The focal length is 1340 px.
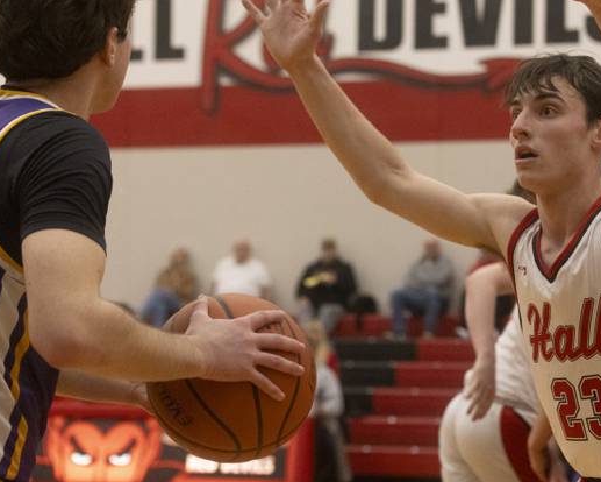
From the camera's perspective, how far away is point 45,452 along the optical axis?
485 inches

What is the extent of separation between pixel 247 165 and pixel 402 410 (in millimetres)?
4650

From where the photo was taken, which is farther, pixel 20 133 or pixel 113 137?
pixel 113 137

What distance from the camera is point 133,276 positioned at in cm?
1776

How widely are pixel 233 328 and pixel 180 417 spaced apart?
0.35 metres

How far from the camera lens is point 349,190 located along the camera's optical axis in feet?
55.0

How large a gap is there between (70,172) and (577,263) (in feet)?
4.86

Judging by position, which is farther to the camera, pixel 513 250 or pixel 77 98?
pixel 513 250

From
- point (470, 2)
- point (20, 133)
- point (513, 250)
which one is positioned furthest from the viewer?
point (470, 2)

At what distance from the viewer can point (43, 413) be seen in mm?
2606

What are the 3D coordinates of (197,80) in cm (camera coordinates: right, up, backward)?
(-135, 209, -1751)

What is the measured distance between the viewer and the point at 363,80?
55.0ft

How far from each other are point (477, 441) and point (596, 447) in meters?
2.26

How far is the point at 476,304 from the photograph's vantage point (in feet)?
18.7

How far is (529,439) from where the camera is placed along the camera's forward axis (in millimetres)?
5184

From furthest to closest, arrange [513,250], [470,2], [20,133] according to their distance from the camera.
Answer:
[470,2]
[513,250]
[20,133]

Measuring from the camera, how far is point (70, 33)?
256cm

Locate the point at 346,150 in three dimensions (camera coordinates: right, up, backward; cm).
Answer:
(13, 25, -374)

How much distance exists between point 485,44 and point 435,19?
2.33ft

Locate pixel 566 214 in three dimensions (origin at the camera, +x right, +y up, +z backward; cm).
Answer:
(70, 7, -349)

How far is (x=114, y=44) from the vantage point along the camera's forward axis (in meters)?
2.65

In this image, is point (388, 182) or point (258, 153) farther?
point (258, 153)

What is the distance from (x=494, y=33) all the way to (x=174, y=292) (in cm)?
510
